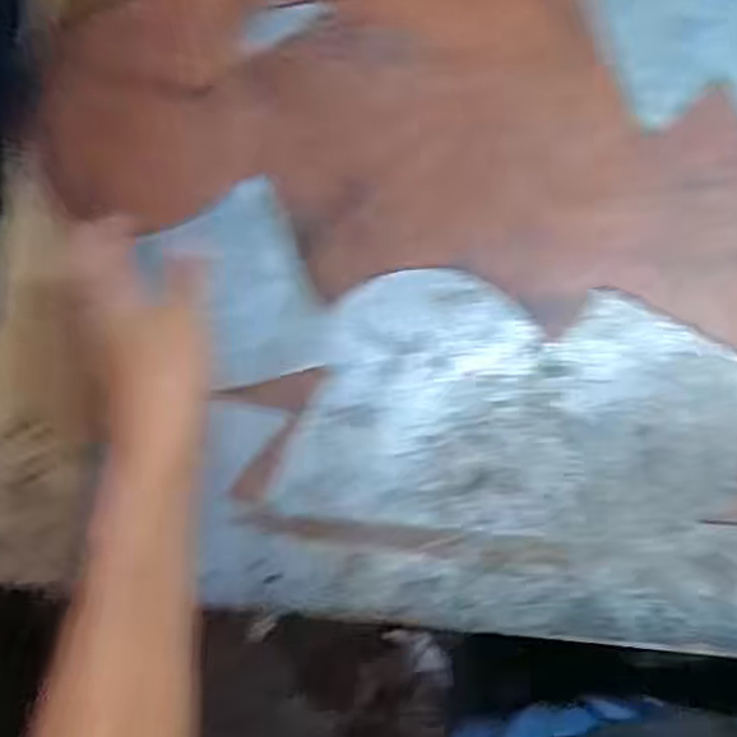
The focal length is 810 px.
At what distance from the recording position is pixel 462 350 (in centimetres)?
53.0

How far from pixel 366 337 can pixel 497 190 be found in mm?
131

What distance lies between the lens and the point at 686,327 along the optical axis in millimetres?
499

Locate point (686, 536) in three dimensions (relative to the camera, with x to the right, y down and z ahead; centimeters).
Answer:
(19.9, 10.4, 47.3)

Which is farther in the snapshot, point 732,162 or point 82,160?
point 82,160

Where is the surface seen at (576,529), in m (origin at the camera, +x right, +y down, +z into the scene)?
(0.131, 0.101, 0.487)

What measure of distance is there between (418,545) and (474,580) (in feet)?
0.138

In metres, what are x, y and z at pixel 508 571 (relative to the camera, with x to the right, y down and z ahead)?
(0.087, 0.127, 0.488)

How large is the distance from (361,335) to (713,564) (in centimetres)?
26.8

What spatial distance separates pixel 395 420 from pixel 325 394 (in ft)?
0.155

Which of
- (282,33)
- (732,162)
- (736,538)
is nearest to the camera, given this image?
(736,538)

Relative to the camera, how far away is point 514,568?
19.21 inches

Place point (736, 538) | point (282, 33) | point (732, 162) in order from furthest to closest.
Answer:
point (282, 33), point (732, 162), point (736, 538)

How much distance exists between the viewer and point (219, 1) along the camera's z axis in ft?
2.012

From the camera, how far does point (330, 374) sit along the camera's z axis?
21.23 inches

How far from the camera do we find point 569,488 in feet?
1.622

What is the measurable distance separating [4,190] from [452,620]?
1.327 feet

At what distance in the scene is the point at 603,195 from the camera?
0.540 metres

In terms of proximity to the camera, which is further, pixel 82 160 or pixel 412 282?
pixel 82 160

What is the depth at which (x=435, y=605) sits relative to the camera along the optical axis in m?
0.487

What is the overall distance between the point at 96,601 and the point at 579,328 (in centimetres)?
31.8

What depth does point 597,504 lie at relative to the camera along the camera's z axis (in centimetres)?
48.9

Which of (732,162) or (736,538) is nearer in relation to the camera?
(736,538)
